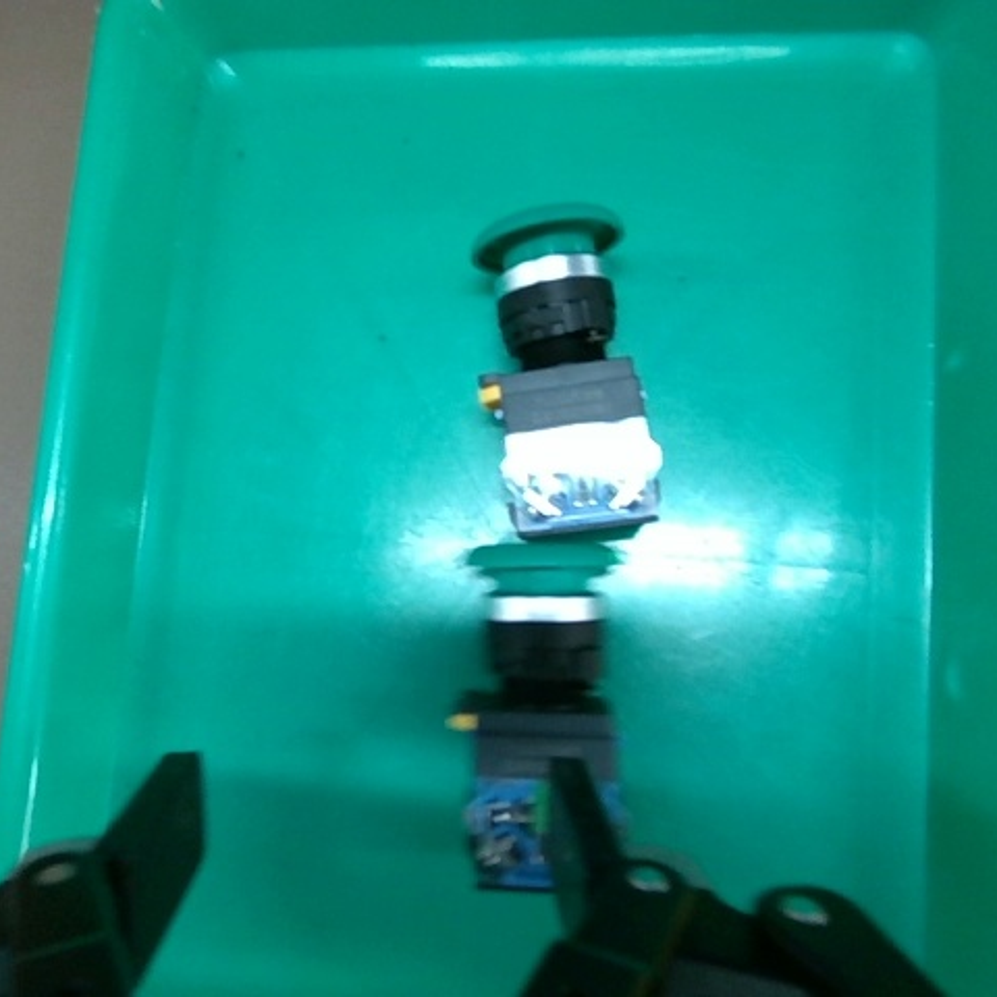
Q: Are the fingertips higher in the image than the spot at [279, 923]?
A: Yes.
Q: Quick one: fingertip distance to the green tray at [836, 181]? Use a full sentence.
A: The Euclidean distance from the gripper fingertips to the green tray is 19.7 centimetres.
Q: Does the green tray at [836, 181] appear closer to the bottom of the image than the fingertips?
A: No.
